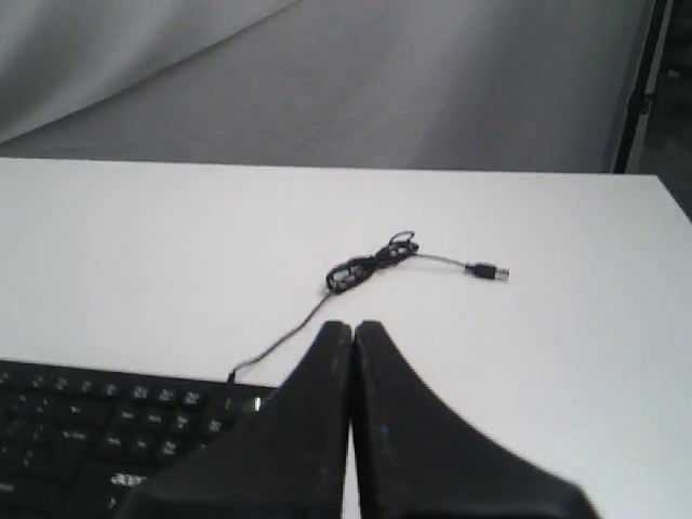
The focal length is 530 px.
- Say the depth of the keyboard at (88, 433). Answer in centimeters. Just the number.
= 36.1
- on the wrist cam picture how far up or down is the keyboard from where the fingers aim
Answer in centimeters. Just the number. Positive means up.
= -17.5
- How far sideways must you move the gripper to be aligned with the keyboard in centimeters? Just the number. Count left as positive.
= 17.2
